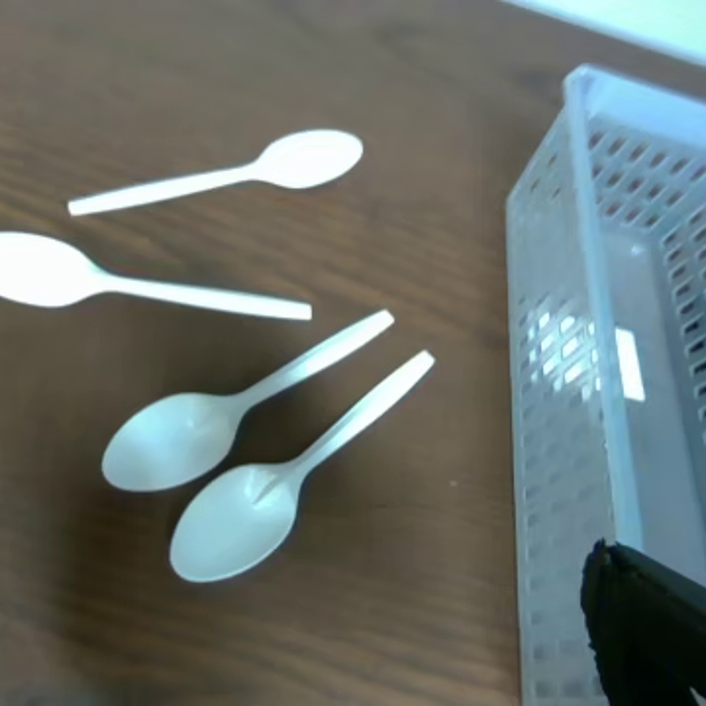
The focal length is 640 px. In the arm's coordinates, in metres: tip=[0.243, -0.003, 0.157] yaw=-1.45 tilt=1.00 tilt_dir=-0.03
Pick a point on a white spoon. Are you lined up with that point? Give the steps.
White spoon: at (171, 442)
Spot straight below the gripper: (171, 662)
Offset right in the picture ≈ -0.008 m
Offset up in the picture ≈ 0.084 m
Picture right, in the arm's axes = (cos(yaw), sin(yaw)) = (cos(-1.45), sin(-1.45)) = (0.121, -0.993)
Picture up, in the arm's axes = (-sin(yaw), cos(yaw)) = (0.993, 0.121)
Move = offset right · picture right + offset up · picture up = -0.008 · (0.121, -0.993) + 0.084 · (0.993, 0.121) = (0.082, 0.018) m
Target = tip + move = (0.243, -0.003) + (0.082, 0.018) = (0.325, 0.015) m
Length of the move = √(0.082² + 0.018²) = 0.084 m
Lined up (within 0.02 m)? 0.084 ≥ 0.02, so no
